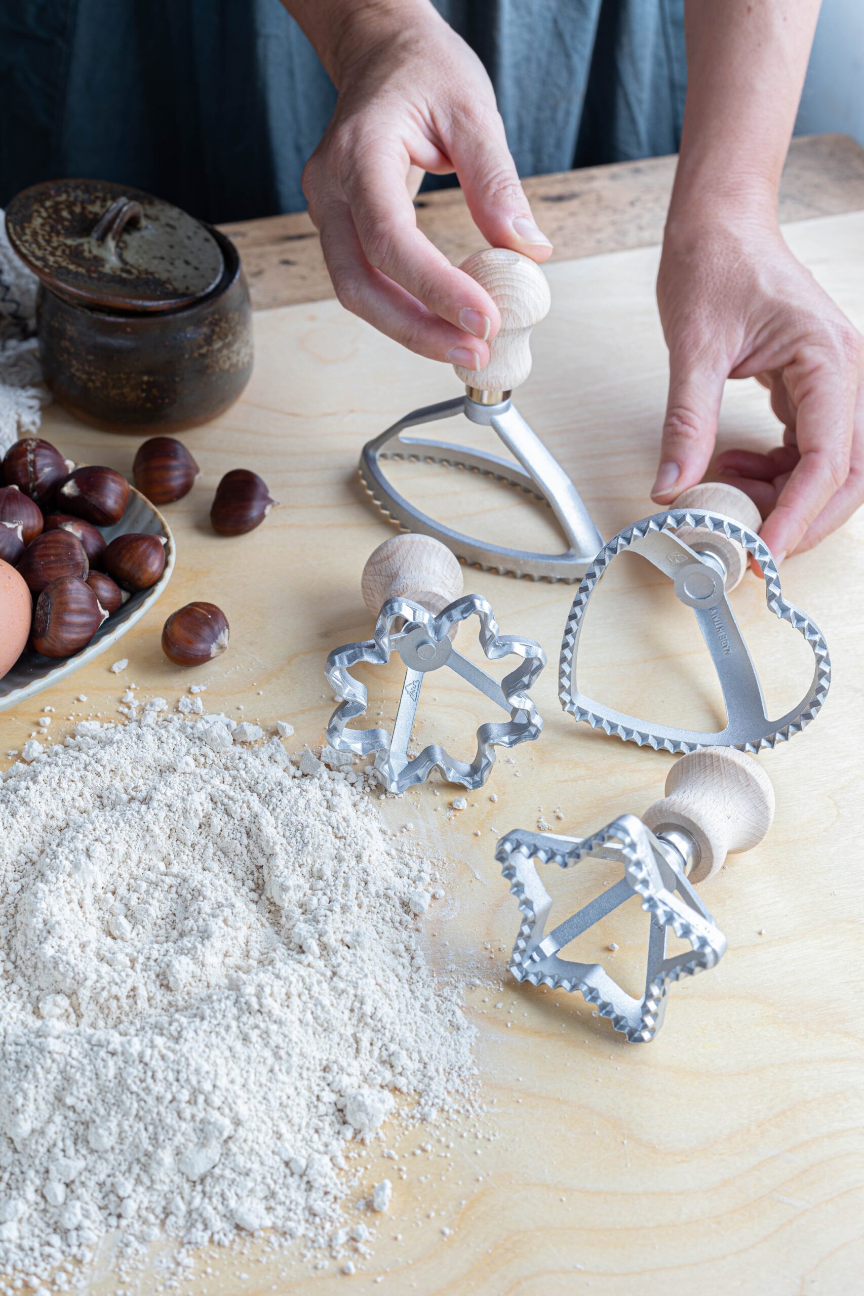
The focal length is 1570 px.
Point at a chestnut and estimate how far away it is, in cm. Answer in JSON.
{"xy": [65, 617], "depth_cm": 48.5}
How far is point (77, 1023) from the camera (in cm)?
41.6
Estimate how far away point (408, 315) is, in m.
0.520
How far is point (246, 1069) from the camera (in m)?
0.404
